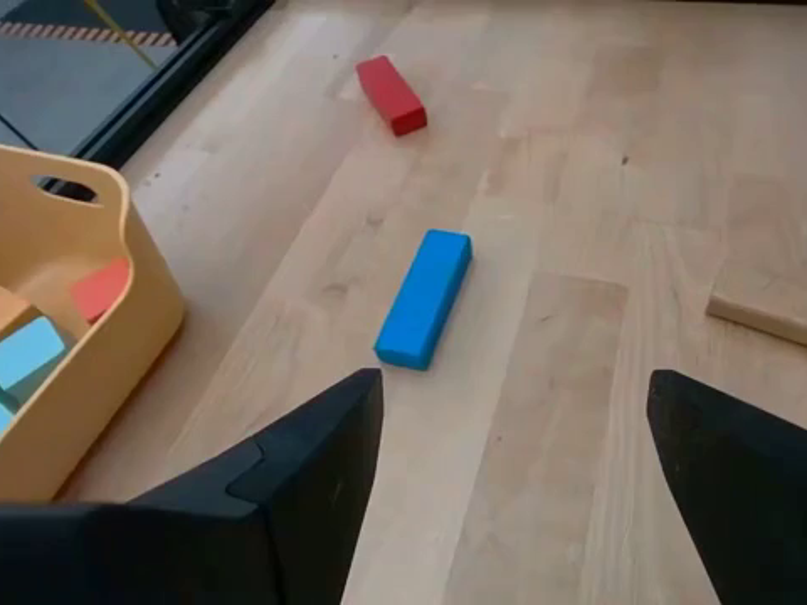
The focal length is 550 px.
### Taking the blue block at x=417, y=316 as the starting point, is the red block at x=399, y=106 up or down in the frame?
Up

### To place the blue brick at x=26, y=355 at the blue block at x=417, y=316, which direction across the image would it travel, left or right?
Right

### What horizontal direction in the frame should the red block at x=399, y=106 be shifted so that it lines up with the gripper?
Right

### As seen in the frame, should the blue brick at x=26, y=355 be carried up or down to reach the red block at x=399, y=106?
Up

